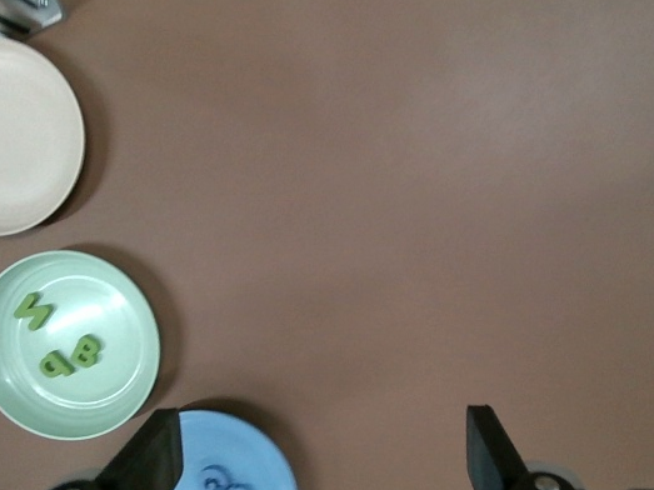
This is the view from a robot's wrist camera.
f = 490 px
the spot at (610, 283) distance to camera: 47 centimetres
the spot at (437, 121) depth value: 48 centimetres
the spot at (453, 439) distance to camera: 51 centimetres
